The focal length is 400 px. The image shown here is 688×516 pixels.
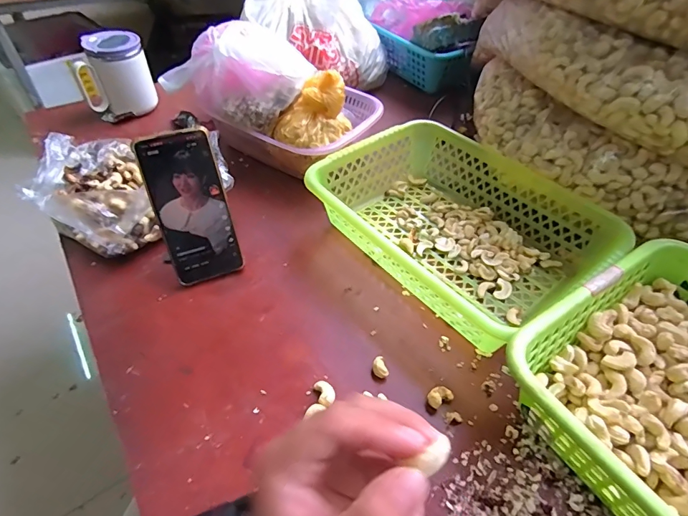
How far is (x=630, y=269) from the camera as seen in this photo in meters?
0.391

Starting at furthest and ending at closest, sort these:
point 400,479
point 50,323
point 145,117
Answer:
point 50,323
point 145,117
point 400,479

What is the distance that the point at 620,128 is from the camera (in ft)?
1.460

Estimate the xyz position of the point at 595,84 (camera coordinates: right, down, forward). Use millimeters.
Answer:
(275, -189, 441)

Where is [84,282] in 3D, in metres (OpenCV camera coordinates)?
(-0.308, 0.028, 0.478)

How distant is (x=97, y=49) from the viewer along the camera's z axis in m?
0.695

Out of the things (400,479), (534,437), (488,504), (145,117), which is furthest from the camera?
(145,117)

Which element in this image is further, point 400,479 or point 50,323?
point 50,323

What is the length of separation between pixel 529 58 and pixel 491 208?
0.191m

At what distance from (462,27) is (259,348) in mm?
691

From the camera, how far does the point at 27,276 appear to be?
1564mm

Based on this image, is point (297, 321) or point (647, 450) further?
point (297, 321)

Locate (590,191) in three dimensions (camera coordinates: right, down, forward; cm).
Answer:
(29.2, -7.8, 47.7)

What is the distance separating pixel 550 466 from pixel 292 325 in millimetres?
274

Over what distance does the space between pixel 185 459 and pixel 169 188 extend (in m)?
0.269

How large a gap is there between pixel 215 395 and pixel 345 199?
304mm

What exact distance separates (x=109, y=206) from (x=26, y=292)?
1.422 m

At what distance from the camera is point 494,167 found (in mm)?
543

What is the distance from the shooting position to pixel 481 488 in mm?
335

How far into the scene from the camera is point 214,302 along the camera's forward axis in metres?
0.460

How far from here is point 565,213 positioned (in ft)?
1.611

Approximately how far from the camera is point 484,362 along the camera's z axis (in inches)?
16.38

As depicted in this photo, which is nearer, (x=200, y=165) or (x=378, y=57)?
(x=200, y=165)
